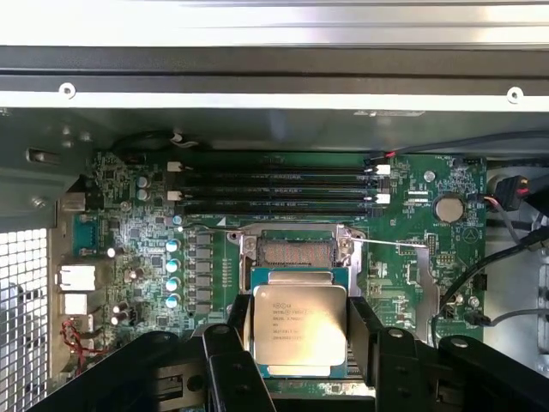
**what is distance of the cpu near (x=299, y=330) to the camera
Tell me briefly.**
Roughly 13.7 cm.

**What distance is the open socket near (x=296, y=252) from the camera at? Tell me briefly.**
The open socket near (x=296, y=252) sits about 25.2 cm away.

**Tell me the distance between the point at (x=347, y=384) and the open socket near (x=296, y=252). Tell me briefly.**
Straight line: 11.0 cm.

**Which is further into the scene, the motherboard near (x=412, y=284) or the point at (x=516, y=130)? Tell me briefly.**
It's the motherboard near (x=412, y=284).

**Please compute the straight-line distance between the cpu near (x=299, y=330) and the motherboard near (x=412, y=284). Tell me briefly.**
Roughly 15.3 cm.

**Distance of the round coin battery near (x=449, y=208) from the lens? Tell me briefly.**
It's roughly 25.1 cm from the lens.

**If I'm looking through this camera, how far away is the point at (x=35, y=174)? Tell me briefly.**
Close to 17.3 cm.

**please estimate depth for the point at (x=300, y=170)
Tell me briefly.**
It's 25.3 cm away.

